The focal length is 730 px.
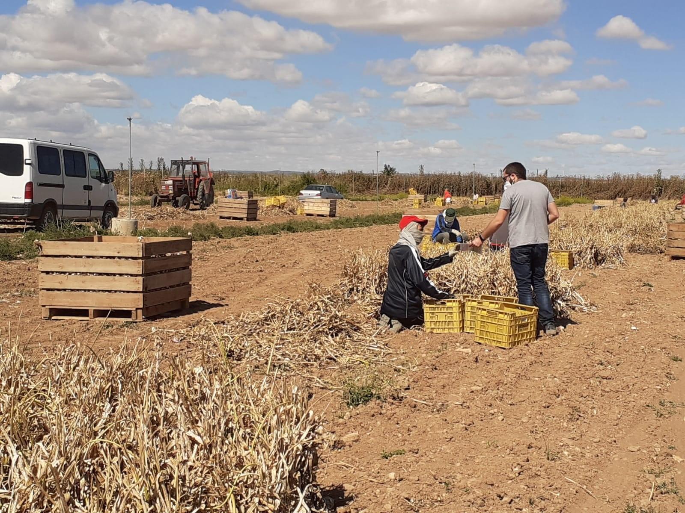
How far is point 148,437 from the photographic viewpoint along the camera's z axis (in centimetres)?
293

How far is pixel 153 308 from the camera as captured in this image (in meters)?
7.96

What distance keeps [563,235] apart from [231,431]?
11.2 metres

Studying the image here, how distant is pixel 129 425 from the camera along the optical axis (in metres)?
3.05

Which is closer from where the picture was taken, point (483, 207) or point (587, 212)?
point (587, 212)

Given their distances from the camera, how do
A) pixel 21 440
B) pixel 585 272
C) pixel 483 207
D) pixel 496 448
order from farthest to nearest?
pixel 483 207 > pixel 585 272 > pixel 496 448 > pixel 21 440

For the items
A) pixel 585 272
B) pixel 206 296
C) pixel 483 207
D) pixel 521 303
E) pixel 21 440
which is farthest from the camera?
pixel 483 207

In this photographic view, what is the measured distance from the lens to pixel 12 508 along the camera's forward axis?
2613 millimetres

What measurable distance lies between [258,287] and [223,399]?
7.18 metres

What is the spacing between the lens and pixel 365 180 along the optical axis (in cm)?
5878

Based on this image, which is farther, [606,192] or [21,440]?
[606,192]

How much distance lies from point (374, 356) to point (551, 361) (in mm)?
1622

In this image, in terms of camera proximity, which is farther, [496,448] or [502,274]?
[502,274]

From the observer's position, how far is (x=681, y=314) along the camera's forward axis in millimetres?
8914

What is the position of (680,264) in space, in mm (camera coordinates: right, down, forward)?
(6360, 157, 13781)

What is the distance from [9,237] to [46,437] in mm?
13303

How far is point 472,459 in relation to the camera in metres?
4.45

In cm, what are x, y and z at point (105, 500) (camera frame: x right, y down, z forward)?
(-88, 91, 273)

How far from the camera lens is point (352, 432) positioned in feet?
16.0

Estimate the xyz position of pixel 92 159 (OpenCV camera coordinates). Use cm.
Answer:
(-566, -219, 1655)

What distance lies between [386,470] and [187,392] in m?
1.53

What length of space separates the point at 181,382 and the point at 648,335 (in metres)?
5.98

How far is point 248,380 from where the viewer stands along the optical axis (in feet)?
11.6
